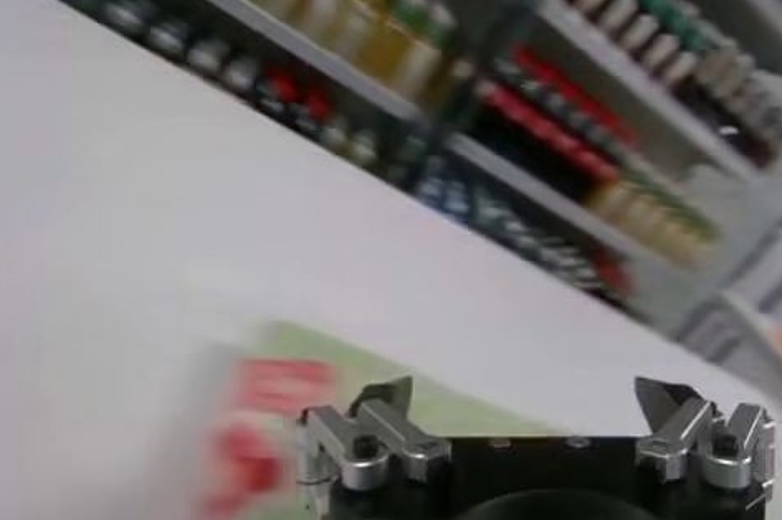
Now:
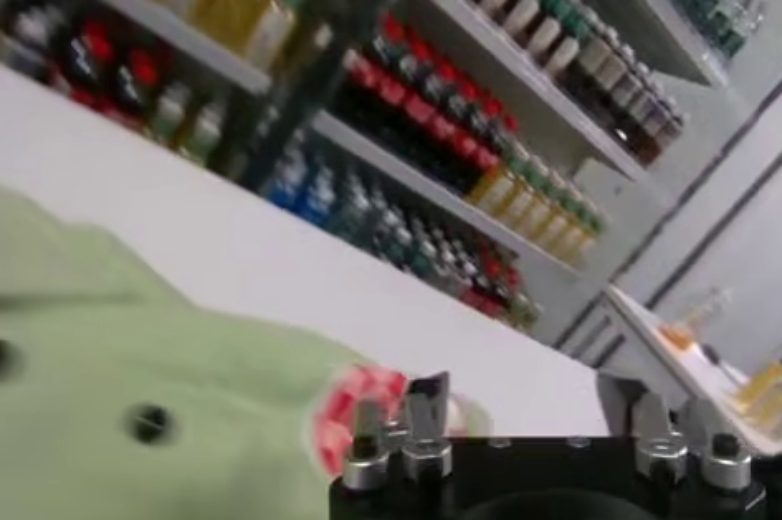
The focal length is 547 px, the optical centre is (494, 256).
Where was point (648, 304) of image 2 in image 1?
[766, 306]
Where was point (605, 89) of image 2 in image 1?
[720, 97]
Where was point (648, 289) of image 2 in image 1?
[761, 293]
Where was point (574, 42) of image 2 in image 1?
[689, 54]
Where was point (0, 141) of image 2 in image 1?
[315, 190]
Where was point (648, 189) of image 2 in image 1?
[763, 193]
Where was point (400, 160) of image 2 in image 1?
[525, 174]
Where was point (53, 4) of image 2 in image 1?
[248, 55]
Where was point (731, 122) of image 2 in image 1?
out of view
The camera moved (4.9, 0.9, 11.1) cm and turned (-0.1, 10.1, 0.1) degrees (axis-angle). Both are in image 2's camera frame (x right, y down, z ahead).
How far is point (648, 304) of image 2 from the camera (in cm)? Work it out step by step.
In image 1: (766, 306)
Lens distortion: small
With the camera's turn undone = (766, 306) rotated by (0.1, -10.1, -0.1) degrees = (654, 301)
Disparity in x = 654 - 648 = 6 px, too small to triangulate
Estimated depth ≈ 282.4 cm
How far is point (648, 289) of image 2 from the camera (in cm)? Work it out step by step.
In image 1: (761, 293)
Lens distortion: small
With the camera's turn undone = (761, 293) rotated by (0.1, -10.1, -0.1) degrees = (650, 289)
Disparity in x = 650 - 648 = 2 px, too small to triangulate
Estimated depth ≈ 277.7 cm
